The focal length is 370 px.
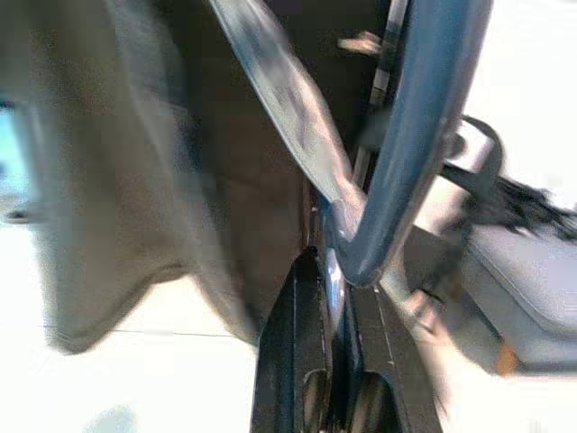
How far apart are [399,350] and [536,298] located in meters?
0.958

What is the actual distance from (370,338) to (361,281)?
12 mm

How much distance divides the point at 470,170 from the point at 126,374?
973mm

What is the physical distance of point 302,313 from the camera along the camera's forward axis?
0.072 metres

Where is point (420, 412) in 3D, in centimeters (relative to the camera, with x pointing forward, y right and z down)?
(5.9, 2.1, 3.2)

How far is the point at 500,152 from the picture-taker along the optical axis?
85.0cm

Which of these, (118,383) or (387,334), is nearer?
(387,334)

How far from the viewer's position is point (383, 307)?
0.074m

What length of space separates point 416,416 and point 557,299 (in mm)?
971

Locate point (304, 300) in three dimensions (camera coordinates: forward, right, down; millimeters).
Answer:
(75, 3, 18)

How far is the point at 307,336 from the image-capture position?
6.8 centimetres

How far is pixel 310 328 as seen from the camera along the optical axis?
6.9 cm

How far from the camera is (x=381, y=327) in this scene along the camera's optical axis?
0.071 meters

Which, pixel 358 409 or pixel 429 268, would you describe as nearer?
pixel 358 409

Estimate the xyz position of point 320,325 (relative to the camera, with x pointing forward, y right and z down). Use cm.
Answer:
(7.1, 0.6, 2.2)

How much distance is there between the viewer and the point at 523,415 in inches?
34.34

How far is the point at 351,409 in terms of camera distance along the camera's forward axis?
6.6 centimetres

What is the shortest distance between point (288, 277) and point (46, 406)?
3.352ft

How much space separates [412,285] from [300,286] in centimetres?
77.7

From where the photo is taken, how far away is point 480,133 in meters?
0.870

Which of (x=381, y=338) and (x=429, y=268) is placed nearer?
(x=381, y=338)
